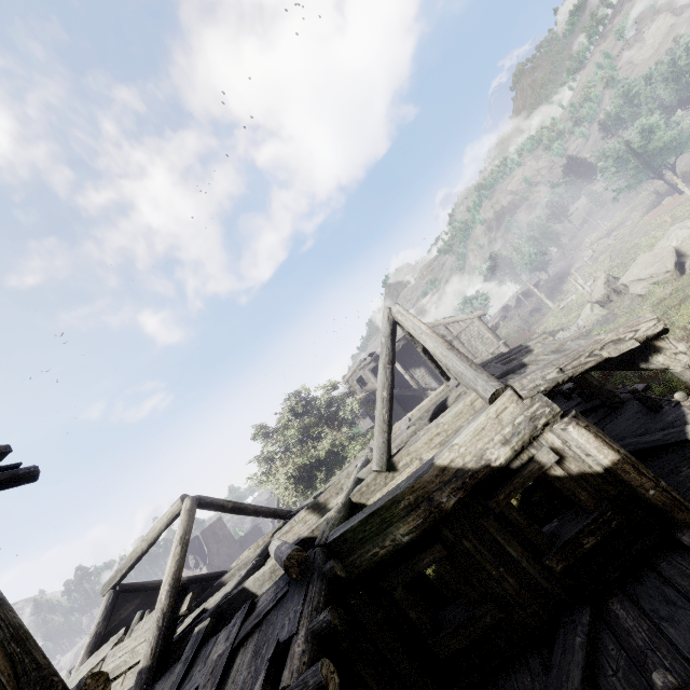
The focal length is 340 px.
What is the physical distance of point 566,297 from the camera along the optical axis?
45.0m

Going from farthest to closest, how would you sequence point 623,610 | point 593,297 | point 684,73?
point 684,73, point 593,297, point 623,610

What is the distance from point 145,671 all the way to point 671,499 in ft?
33.6

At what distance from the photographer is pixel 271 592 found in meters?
6.36

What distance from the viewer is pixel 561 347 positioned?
25.4 ft

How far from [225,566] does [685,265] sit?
56626 millimetres

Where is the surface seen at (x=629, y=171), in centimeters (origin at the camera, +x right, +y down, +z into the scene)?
(3474, -2116, 4219)

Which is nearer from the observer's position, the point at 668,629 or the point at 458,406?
the point at 668,629

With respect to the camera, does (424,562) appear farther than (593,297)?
No

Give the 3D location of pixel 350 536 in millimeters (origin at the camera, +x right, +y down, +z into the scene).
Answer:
(107, 3460, 6238)

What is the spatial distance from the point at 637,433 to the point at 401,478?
18.0ft

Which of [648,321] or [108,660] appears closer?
[648,321]

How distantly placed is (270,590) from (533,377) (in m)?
6.15

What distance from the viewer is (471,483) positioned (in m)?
5.75

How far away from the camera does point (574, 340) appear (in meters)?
7.73

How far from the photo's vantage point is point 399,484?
6.39 metres

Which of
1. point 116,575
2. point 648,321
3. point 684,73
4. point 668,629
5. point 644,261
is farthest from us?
point 684,73

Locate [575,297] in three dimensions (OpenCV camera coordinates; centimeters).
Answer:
(2565, -535, 3844)

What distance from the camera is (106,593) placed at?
12.3m

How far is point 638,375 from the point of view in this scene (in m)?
13.1

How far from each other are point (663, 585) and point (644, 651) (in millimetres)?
950

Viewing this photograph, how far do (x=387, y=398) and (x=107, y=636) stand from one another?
12078mm

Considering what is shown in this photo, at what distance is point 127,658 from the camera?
26.9ft
